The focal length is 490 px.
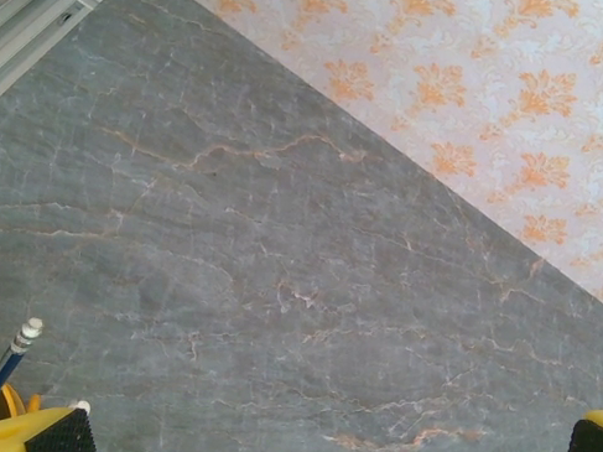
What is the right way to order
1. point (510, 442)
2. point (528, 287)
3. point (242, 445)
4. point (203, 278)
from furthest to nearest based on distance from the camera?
point (528, 287) > point (510, 442) > point (203, 278) > point (242, 445)

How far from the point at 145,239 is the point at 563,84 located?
379 millimetres

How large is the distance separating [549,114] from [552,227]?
0.529ft

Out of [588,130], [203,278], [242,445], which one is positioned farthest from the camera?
[588,130]

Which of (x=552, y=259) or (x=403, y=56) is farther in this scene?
(x=552, y=259)

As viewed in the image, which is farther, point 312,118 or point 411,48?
point 312,118

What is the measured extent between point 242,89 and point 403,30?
0.534ft

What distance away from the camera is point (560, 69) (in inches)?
16.08

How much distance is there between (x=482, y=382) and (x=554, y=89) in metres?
0.29

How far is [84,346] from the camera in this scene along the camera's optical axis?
351 millimetres

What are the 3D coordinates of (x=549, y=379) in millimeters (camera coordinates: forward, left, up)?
(527, -281, -174)

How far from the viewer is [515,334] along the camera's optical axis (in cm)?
53.0

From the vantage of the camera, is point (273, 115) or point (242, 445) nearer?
point (242, 445)

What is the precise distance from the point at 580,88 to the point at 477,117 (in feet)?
0.31

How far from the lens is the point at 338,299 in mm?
452

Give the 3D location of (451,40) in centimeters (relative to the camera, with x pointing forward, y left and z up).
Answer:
(42.9, -13.2, 16.3)

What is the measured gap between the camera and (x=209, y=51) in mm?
491

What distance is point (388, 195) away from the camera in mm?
522

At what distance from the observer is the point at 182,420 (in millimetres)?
359

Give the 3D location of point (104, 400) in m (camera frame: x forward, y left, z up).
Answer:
(0.344, 0.139, -0.124)

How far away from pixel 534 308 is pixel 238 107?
40.5 cm

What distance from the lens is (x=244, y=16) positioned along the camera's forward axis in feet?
1.64

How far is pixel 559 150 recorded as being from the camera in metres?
0.47
